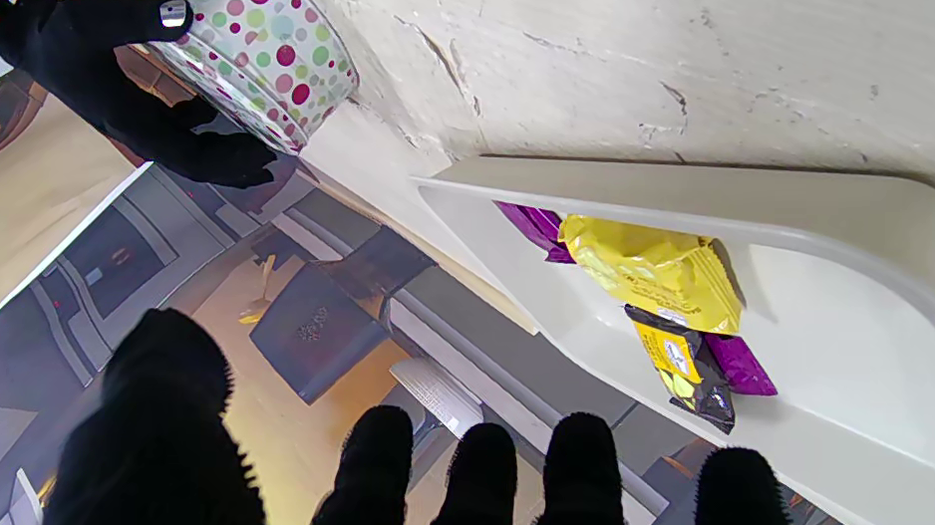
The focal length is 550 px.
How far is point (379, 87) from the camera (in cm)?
38.3
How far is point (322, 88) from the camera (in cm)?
36.6
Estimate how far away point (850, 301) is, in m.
0.197
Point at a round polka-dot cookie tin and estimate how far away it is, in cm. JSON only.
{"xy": [262, 55], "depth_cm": 33.3}
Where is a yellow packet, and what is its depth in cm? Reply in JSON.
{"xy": [657, 267], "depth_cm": 22.4}
